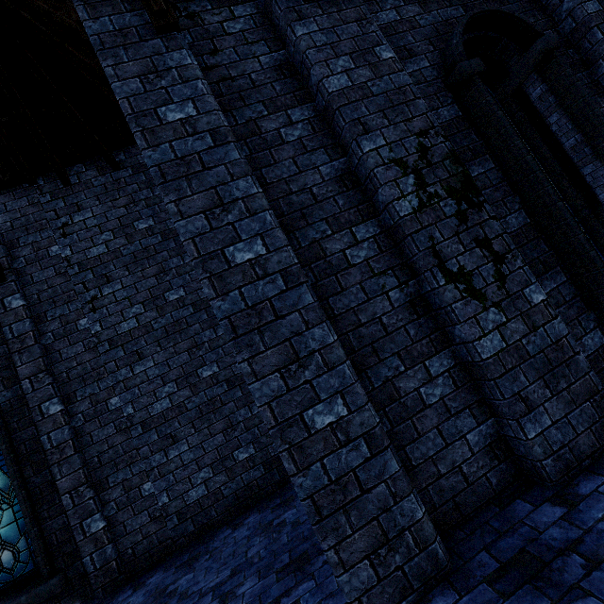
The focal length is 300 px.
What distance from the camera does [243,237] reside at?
2.61m

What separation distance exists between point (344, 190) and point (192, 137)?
5.05ft

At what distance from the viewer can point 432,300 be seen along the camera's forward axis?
2.94 meters

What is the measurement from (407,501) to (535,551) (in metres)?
0.87

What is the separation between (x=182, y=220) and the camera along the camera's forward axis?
2.57 meters

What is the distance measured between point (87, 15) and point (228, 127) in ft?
5.67

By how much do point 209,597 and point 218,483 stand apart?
1.82 m

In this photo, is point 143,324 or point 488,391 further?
point 143,324

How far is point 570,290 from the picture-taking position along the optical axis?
3.29 metres

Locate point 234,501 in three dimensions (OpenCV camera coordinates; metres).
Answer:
(-1.13, 3.34, 5.05)

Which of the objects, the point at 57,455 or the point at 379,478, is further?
the point at 57,455

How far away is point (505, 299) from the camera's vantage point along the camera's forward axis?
2.83 metres

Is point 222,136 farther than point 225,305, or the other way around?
point 222,136

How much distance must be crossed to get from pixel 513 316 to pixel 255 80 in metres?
3.61

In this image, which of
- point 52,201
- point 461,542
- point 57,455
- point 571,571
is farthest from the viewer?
point 52,201

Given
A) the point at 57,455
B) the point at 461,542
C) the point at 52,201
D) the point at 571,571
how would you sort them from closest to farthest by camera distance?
the point at 571,571 → the point at 461,542 → the point at 57,455 → the point at 52,201

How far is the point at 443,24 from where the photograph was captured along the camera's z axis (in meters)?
3.90

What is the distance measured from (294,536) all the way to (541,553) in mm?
2586

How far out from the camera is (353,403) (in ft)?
7.98

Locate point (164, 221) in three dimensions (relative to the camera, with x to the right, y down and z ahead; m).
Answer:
(-2.69, -1.58, 5.93)

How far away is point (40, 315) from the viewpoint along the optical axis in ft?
17.3

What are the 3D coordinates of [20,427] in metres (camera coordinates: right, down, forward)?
(-4.70, 2.09, 5.04)

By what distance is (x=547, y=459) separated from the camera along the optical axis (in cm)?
255
